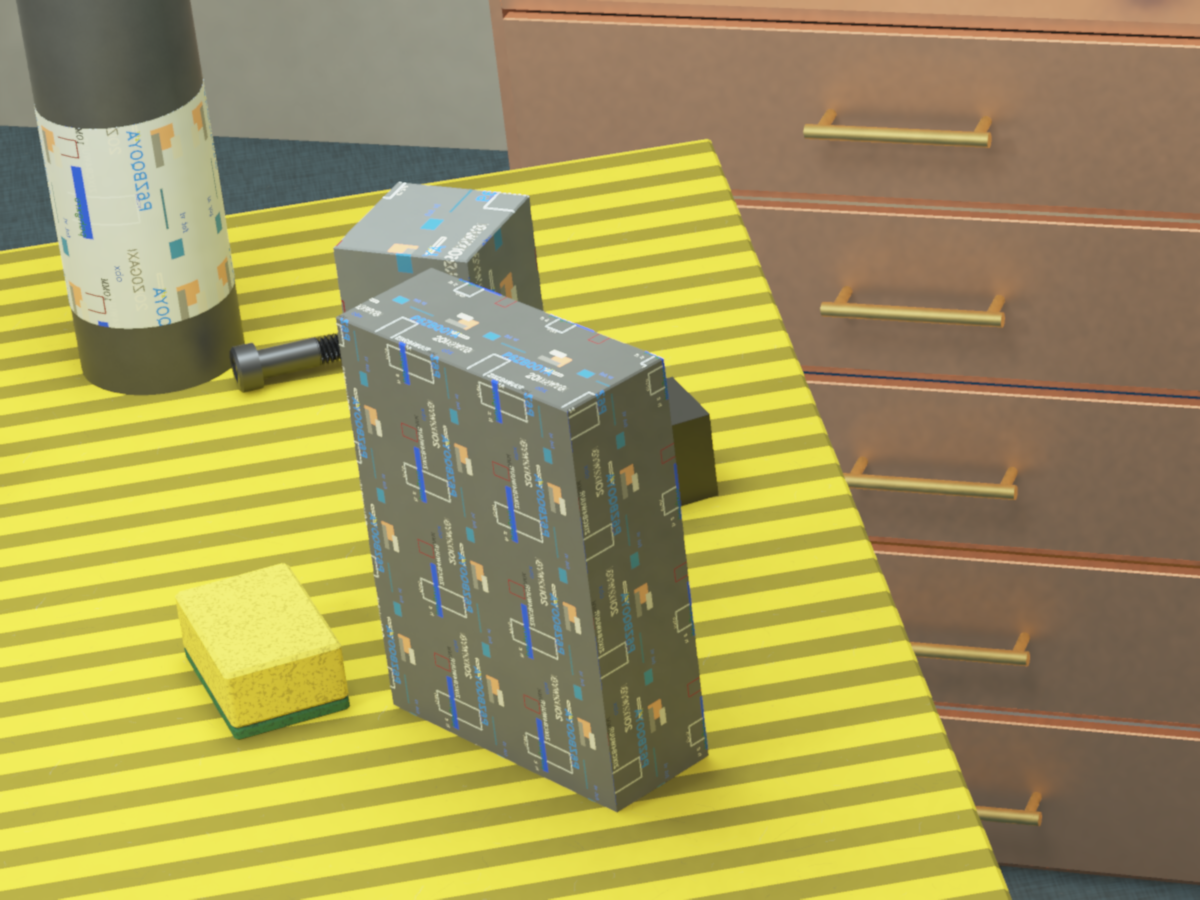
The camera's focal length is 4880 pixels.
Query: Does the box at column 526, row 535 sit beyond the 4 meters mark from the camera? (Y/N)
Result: N
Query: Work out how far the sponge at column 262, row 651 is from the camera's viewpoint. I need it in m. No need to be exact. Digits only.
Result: 2.3
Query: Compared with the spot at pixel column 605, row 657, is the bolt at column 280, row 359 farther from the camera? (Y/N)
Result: Y
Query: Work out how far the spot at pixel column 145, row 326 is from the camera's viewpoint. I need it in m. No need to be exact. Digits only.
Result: 2.5
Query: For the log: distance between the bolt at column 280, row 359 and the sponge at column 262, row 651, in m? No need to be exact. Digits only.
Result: 0.3
